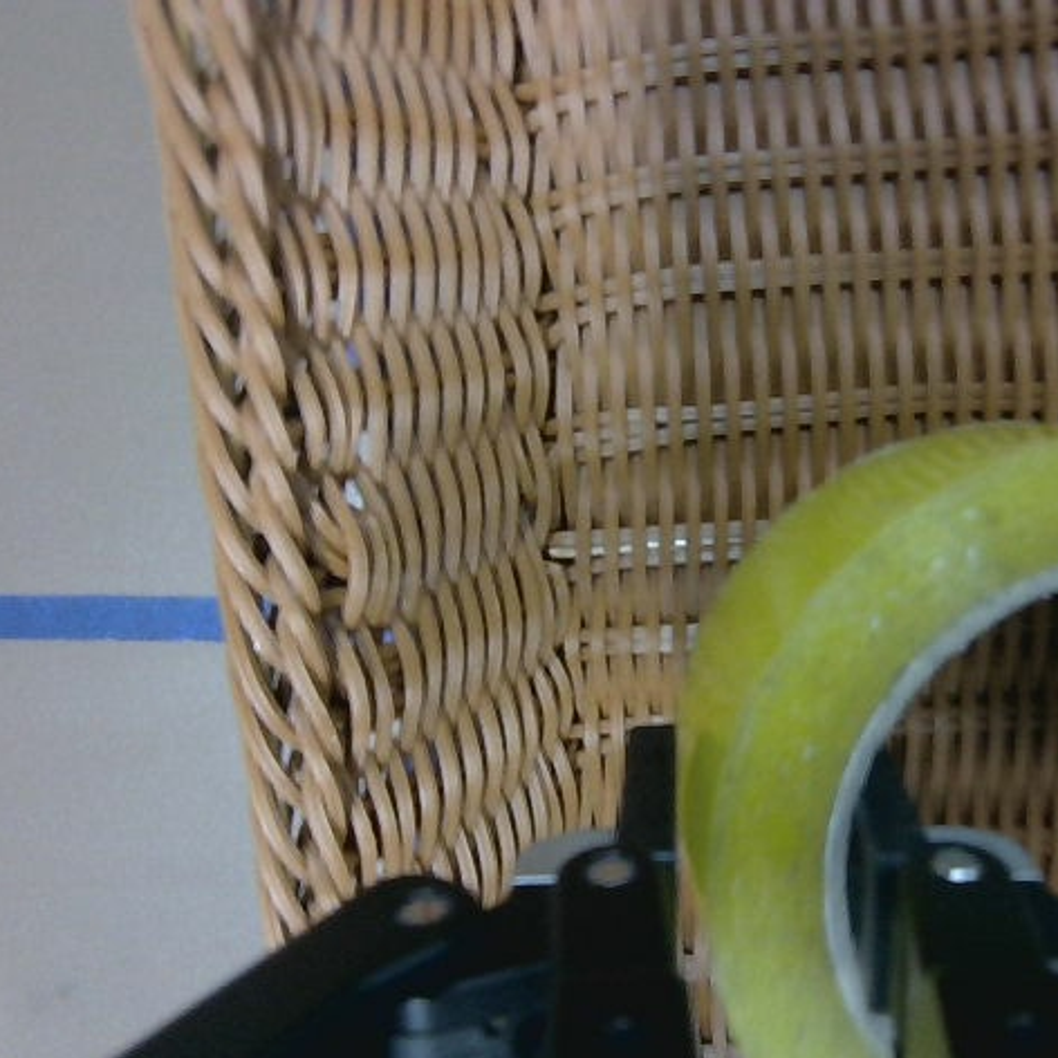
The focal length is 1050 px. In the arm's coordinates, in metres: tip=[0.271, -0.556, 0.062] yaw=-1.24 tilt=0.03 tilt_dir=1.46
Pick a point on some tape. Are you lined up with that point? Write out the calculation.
Tape: at (956, 527)
Spot straight below the gripper: (757, 789)
Offset right in the image: about 0.025 m
Offset up in the image: about 0.044 m
Image right, in the arm's axes = (cos(yaw), sin(yaw)) = (cos(-1.24), sin(-1.24)) = (0.325, -0.946)
Image up, in the arm's axes = (-sin(yaw), cos(yaw)) = (0.946, 0.325)
Move = offset right * image right + offset up * image up = 0.025 * (0.325, -0.946) + 0.044 * (0.946, 0.325) = (0.050, -0.009) m
New position = tip + move = (0.271, -0.556) + (0.050, -0.009) = (0.321, -0.565) m
Length of the move = sqrt(0.050^2 + (-0.009)^2) = 0.051 m
Lined up (within 0.02 m)? 0.051 >= 0.02, so no
